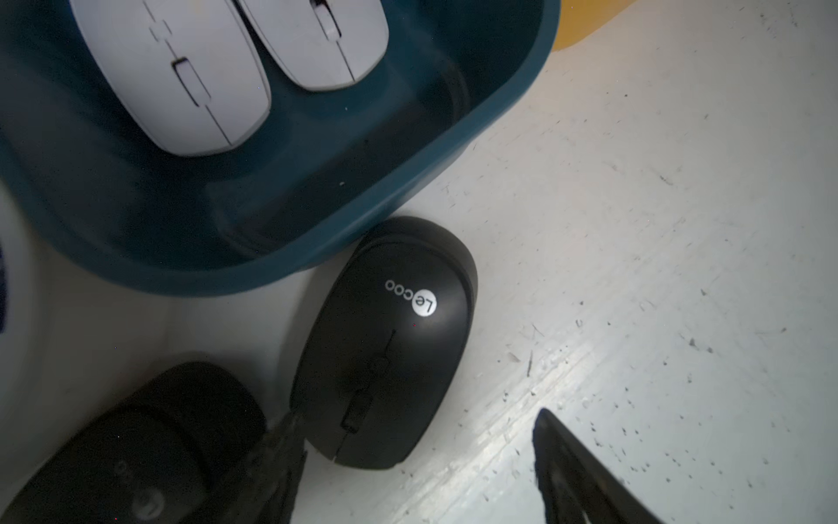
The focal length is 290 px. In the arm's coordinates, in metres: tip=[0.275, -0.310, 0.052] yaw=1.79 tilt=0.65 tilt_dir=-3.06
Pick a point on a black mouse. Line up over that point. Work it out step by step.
Black mouse: pixel (386, 345)
Going straight down, the gripper lands at: (412, 406)
Gap right in the picture ~ -0.011 m
Gap up in the picture ~ 0.022 m
Picture right, in the arm's axes = (cos(yaw), sin(yaw)) = (cos(1.79), sin(1.79)) = (-0.217, 0.976)
Picture up, in the arm's axes = (-sin(yaw), cos(yaw)) = (-0.976, -0.217)
Move = gap right * picture right + gap up * picture up = -0.011 * (-0.217, 0.976) + 0.022 * (-0.976, -0.217) = (-0.019, -0.016) m
Target = tip + move = (0.275, -0.310) + (-0.019, -0.016) = (0.256, -0.326) m
Distance to move = sqrt((-0.019)**2 + (-0.016)**2) = 0.025 m
Lined up already (within 0.02 m)? 0.025 >= 0.02, so no
